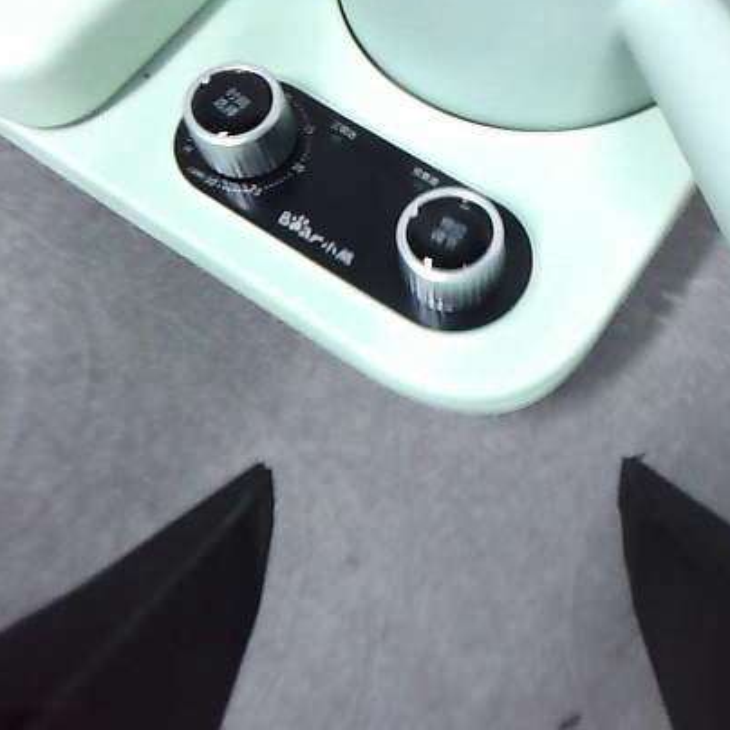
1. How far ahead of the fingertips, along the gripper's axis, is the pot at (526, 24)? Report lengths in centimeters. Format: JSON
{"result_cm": 14.1}
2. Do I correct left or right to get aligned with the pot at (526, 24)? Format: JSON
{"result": "right"}
